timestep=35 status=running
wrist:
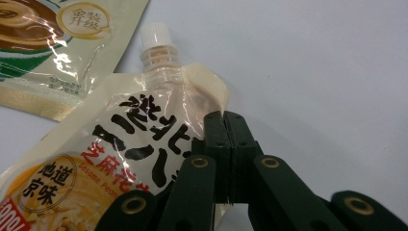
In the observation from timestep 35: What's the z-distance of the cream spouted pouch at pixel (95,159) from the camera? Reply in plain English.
The camera is 79mm from the cream spouted pouch at pixel (95,159).
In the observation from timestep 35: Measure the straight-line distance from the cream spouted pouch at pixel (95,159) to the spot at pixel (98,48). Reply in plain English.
That's roughly 74mm.
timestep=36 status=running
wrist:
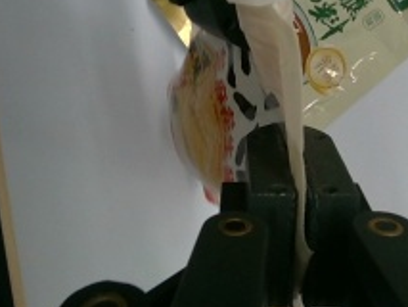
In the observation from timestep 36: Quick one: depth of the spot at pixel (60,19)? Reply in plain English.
Roughly 239mm.
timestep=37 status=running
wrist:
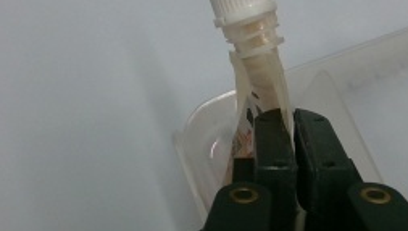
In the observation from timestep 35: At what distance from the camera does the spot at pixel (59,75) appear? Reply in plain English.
Roughly 113mm.
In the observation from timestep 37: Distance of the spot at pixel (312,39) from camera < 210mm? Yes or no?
No
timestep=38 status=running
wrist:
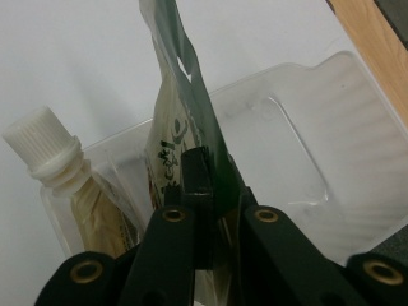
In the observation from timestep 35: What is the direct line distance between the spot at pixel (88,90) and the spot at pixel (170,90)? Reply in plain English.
Approximately 48mm.
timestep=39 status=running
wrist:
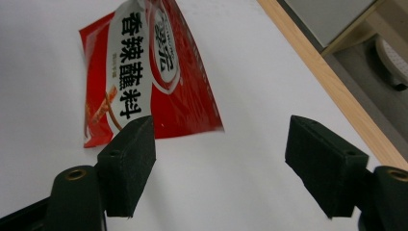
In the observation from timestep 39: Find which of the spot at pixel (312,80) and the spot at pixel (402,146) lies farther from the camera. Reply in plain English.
The spot at pixel (402,146), I'd say.
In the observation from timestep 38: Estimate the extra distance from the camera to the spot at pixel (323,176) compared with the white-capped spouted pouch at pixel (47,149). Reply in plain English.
It's 202mm farther away.
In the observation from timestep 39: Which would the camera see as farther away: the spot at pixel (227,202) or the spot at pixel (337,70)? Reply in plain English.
Probably the spot at pixel (337,70).
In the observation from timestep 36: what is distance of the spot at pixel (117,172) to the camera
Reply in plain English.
The spot at pixel (117,172) sits about 239mm away.
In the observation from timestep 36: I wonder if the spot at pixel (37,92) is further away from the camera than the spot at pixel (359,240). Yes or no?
Yes
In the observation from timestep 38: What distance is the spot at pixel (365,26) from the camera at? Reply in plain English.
I'd say 371mm.
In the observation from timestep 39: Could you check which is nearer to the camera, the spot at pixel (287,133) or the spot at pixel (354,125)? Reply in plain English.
Looks like the spot at pixel (287,133).
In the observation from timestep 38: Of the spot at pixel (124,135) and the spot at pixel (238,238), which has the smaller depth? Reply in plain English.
The spot at pixel (238,238) is the nearer one.
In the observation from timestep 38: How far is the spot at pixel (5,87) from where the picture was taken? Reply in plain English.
Around 238mm.
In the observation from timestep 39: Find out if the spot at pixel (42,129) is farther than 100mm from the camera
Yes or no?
Yes
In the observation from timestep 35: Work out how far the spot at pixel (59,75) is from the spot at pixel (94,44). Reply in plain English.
Roughly 26mm.
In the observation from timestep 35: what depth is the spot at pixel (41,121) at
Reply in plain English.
Somewhere near 113mm.
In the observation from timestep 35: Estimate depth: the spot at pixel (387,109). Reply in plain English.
132mm, roughly.
